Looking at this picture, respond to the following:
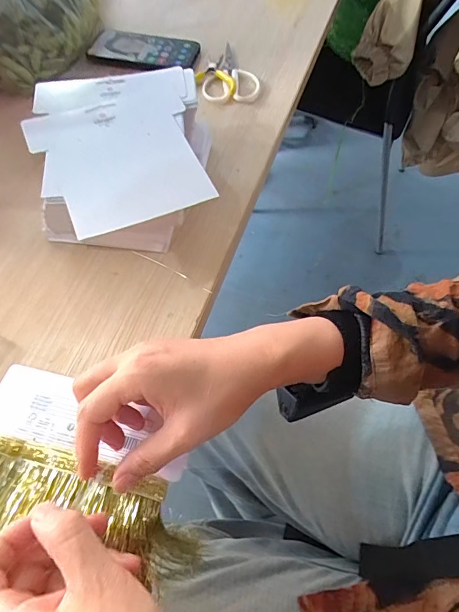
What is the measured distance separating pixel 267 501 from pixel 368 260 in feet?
3.268

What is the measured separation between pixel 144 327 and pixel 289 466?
26.0 centimetres

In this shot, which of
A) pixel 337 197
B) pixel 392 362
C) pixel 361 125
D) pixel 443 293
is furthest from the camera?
pixel 337 197

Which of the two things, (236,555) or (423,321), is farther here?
(236,555)

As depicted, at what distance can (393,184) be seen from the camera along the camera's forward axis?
4.923ft

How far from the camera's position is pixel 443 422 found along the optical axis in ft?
1.524

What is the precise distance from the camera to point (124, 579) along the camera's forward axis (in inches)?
8.02

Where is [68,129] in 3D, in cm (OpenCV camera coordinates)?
(-16.7, -18.3, 41.0)

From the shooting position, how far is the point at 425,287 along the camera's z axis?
13.48 inches

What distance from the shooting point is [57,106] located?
16.77 inches

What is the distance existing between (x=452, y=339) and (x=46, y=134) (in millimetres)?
422

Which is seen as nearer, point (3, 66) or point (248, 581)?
point (248, 581)

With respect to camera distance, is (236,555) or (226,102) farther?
(226,102)

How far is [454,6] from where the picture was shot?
2.592 ft

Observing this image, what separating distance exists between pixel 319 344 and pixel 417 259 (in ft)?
4.020

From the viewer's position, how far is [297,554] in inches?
19.16

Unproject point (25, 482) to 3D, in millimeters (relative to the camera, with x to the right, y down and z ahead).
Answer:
(-141, 122, 279)

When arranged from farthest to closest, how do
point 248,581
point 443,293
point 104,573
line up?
point 248,581 → point 443,293 → point 104,573

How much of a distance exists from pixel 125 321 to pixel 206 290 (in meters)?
0.082

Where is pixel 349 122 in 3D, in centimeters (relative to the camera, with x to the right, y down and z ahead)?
(31.4, -48.1, 103.5)

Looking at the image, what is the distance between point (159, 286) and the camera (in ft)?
1.302

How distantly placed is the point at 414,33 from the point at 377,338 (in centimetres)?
81.4

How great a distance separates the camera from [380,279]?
1.328 meters
